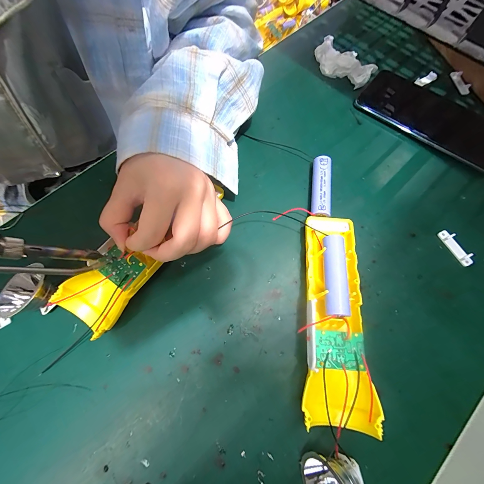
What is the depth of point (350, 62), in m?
0.275
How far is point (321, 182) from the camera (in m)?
0.231
